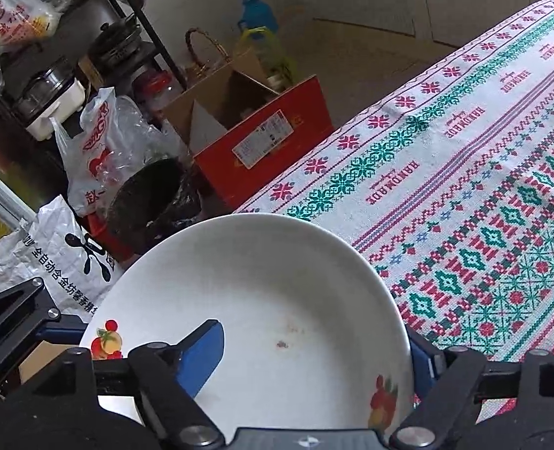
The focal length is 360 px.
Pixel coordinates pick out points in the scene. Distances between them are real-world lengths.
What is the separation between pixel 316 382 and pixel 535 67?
285 mm

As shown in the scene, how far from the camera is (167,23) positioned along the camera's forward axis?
1.392 metres

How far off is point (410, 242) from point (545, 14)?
0.321 metres

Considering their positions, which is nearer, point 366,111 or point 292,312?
point 292,312

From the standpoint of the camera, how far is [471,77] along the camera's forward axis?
241 mm

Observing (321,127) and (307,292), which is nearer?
(307,292)

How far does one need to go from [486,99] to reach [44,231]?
0.747 m

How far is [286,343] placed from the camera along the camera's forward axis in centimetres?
15.8

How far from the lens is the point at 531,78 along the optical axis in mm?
220

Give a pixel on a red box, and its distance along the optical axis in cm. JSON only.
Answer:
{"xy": [270, 136], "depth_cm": 76.1}

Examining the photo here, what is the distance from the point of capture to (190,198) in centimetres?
81.7

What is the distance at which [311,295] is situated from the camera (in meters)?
0.160

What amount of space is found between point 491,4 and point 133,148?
1.130m

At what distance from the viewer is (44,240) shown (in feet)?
2.084

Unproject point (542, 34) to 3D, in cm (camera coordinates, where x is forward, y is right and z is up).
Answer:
(24.2, 24.0, 18.3)

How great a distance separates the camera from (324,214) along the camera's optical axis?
0.218 meters

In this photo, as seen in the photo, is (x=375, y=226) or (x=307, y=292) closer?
(x=307, y=292)

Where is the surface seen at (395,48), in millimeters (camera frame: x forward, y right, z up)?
(1280, 452, 702)
